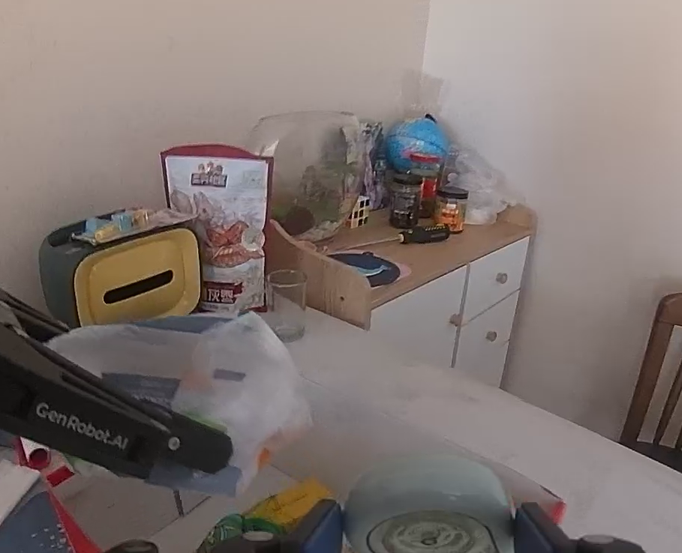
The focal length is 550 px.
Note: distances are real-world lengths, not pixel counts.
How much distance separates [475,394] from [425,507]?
1.717 ft

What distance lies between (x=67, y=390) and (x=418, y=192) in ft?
3.28

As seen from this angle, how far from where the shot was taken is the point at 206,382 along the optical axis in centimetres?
22.7

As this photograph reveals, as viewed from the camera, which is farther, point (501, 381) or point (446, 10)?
point (501, 381)

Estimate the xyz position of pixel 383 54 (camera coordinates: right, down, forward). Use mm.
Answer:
(79, -505, 1193)

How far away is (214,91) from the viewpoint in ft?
2.94

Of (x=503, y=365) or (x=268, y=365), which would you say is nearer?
(x=268, y=365)

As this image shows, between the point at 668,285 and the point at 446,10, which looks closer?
the point at 668,285

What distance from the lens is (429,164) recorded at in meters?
1.18

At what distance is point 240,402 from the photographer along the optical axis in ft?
0.76

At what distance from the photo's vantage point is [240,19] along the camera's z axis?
2.893 feet

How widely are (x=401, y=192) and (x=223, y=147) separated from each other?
47.2 centimetres

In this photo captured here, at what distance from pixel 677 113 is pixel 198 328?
107.9cm

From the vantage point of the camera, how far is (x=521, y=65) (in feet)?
3.75

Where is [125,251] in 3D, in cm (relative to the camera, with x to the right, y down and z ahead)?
(-25.9, -3.8, 64.0)

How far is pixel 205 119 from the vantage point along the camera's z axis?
0.90 m

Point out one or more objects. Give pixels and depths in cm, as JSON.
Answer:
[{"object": "packet", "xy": [219, 390], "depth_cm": 22.8}, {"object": "pale grey-green tape dispenser", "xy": [437, 525], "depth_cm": 11.8}]

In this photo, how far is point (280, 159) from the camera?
0.93 m
